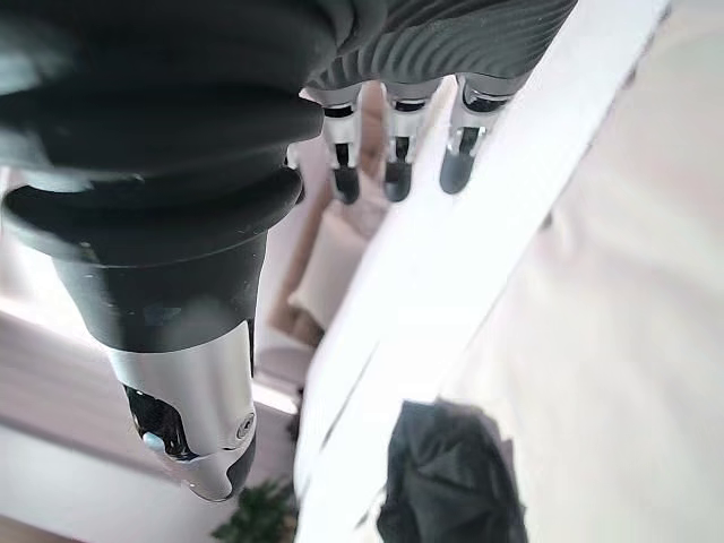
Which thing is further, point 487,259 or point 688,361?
point 487,259

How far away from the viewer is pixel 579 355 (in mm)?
385

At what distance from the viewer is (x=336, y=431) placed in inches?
35.78

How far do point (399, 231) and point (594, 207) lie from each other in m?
0.646

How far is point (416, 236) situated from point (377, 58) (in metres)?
0.870

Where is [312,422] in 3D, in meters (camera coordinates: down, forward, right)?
(0.420, 1.120, -0.104)

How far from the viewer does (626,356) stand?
344 millimetres

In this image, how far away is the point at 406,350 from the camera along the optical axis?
0.741 meters

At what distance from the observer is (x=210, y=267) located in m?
0.062

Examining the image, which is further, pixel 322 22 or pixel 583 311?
pixel 583 311

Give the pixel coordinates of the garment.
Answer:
(454, 480)

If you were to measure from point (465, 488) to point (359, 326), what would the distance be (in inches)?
26.57

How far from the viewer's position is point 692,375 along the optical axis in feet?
0.958

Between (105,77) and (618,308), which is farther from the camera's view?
(618,308)

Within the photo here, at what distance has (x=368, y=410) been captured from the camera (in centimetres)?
79.3

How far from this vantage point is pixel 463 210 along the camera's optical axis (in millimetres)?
758

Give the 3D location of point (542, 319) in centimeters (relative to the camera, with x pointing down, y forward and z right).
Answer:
(3.9, 44.8, 24.5)

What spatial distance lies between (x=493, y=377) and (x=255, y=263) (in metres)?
0.483
